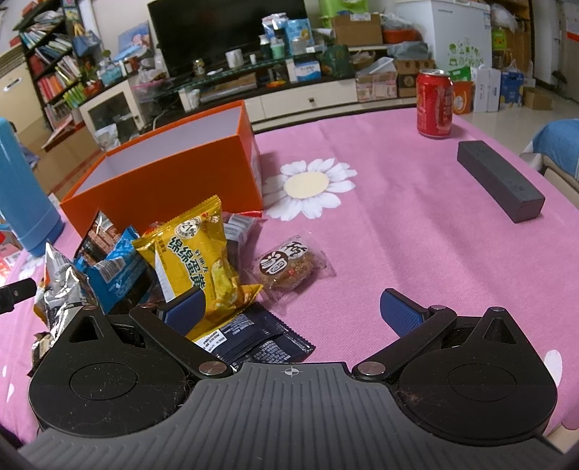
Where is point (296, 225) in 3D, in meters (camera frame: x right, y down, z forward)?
(0.001, -0.004, 0.304)

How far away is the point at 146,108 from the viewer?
59.49 inches

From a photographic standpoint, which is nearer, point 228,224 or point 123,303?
point 123,303

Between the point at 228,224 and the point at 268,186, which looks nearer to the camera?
the point at 228,224

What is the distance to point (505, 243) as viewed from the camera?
221 mm

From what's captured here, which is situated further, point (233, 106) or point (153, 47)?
point (153, 47)

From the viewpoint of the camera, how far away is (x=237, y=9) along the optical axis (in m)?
1.288

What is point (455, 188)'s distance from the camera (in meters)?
0.300

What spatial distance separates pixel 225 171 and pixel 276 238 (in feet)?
0.314

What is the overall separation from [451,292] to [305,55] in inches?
61.43

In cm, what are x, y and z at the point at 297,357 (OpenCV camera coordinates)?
(0.1, 9.7, 18.8)

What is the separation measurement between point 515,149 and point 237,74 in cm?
171.5

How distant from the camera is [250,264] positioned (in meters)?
0.268

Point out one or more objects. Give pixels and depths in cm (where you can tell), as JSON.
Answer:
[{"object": "clear-wrapped pastry", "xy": [289, 267]}, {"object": "red can", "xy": [434, 105], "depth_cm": 36.7}, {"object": "yellow packet", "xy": [199, 253], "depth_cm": 21.7}, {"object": "dark grey rectangular block", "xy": [499, 180], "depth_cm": 25.4}, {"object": "orange box", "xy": [169, 180], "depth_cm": 28.7}, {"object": "dark blue packet", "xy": [253, 343], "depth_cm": 19.1}]

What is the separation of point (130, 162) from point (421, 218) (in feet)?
1.576

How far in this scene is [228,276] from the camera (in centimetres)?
21.6

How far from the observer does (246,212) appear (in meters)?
0.333

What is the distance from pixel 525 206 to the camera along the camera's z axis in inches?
8.72
